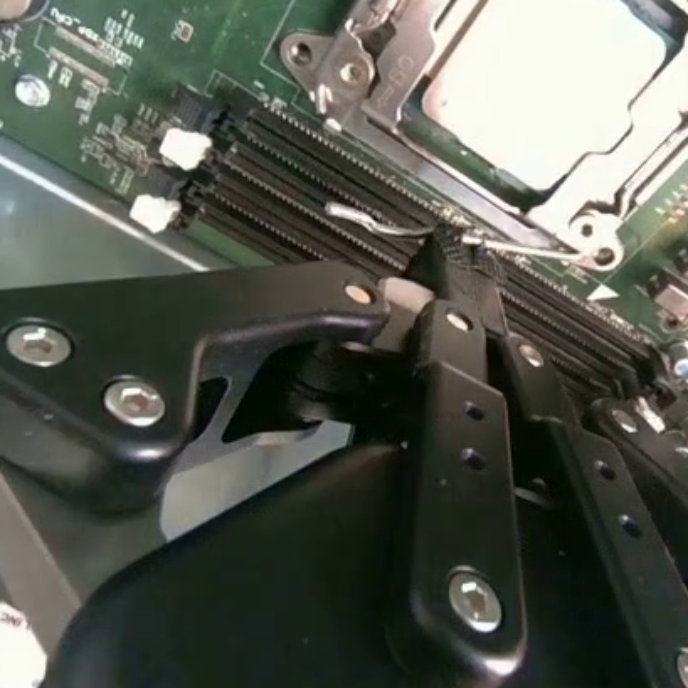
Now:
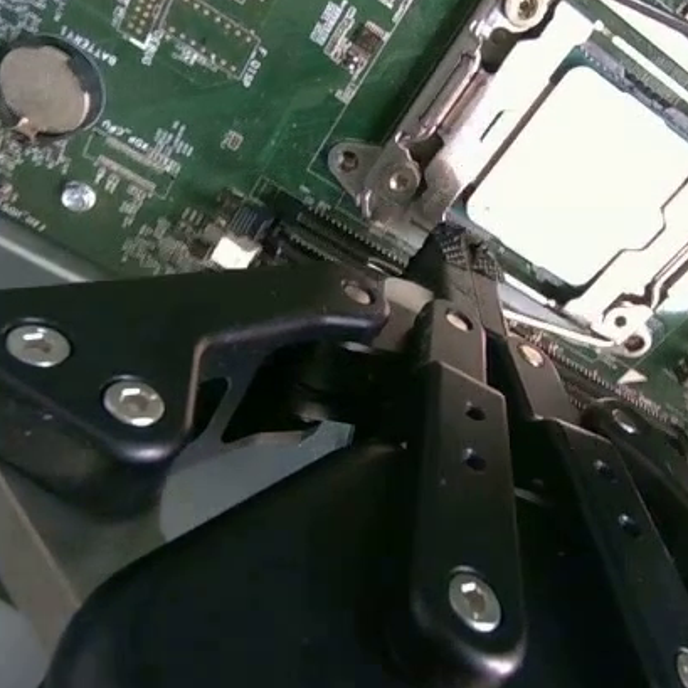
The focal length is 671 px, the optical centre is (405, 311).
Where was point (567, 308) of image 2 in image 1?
[531, 216]
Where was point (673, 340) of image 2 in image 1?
[645, 254]
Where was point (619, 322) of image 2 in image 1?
[586, 231]
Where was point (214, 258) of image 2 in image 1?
[163, 151]
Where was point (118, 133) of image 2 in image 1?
[67, 23]
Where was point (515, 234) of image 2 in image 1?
[474, 133]
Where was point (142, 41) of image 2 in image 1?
out of view
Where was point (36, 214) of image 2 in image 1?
out of view
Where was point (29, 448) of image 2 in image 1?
on the gripper
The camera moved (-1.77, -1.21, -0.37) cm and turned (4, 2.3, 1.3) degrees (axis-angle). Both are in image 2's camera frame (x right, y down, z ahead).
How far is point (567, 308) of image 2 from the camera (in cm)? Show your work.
Same point in image 1: (531, 216)
Lens distortion: small
Corrected for the turn = (531, 216) rotated by (-4, -2.3, -1.3) degrees = (501, 261)
Parallax in x = 501 - 567 = -66 px
Pixels from centre = 501 - 405 = 96 px
Depth = (focal length * move right - pixels from centre * move ahead) / parallax = (671 * (-1.77) - 96 * (-0.37)) / (-66) = (-1187.67 - (-35.52)) / (-66) = -1152.15 / (-66) = 17.5 cm
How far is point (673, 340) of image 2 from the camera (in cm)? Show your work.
Same point in image 1: (645, 254)
Lens distortion: small
Corrected for the turn = (645, 254) rotated by (-4, -2.3, -1.3) degrees = (613, 296)
Parallax in x = 613 - 673 = -60 px
Pixels from centre = 613 - 405 = 208 px
Depth = (focal length * move right - pixels from centre * move ahead) / parallax = (671 * (-1.77) - 208 * (-0.37)) / (-60) = (-1187.67 - (-76.96)) / (-60) = -1110.71 / (-60) = 18.5 cm
